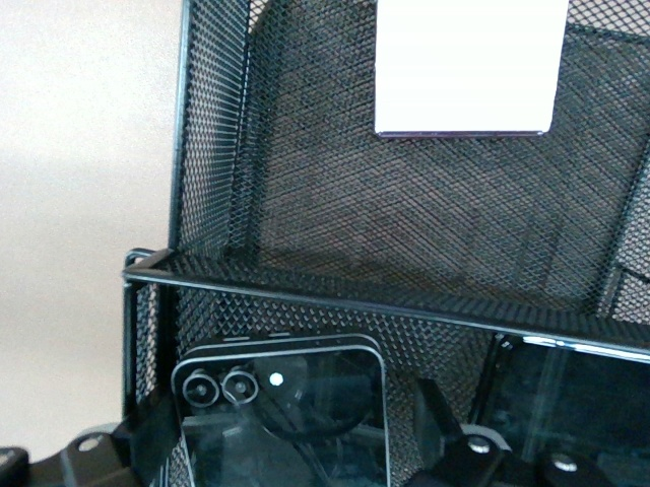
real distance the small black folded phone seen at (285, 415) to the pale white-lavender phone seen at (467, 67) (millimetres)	154
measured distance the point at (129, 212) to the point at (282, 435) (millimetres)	197
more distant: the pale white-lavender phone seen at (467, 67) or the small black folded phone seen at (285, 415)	pale white-lavender phone
